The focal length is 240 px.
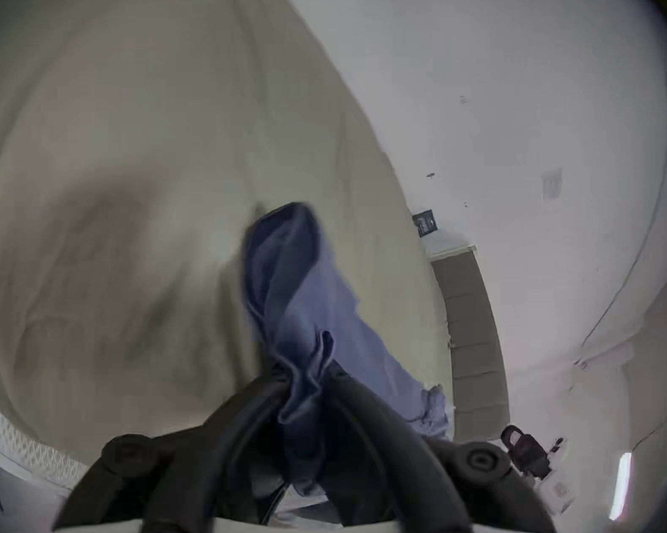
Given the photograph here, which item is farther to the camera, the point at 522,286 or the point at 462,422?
the point at 522,286

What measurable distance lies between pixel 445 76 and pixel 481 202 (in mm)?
750

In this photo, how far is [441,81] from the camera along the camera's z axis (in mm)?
781

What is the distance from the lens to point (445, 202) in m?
1.272

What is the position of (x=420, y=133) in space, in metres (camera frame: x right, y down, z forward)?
(0.431, -0.632, 0.991)

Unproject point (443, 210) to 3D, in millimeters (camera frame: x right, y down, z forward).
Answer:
(657, -330, 1314)

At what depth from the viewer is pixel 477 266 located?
1332 mm

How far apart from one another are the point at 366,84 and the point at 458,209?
0.868m

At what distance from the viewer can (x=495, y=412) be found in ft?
2.572

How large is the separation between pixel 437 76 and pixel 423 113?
0.196m

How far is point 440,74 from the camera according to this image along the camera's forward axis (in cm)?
75.8

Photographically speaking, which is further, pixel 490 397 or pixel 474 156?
pixel 474 156

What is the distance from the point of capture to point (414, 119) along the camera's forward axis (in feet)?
3.094

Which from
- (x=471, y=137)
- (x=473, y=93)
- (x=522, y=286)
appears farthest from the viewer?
(x=522, y=286)

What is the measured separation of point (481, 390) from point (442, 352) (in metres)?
0.318

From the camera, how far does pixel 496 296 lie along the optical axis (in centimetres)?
183.3

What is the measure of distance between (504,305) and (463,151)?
1.601 metres

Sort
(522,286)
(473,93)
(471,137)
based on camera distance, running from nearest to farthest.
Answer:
(473,93) < (471,137) < (522,286)

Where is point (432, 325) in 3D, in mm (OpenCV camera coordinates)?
(372, 221, 835)

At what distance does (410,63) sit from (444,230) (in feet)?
3.283

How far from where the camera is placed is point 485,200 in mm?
1214

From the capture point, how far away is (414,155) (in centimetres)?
108.4

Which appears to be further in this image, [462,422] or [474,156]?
[474,156]
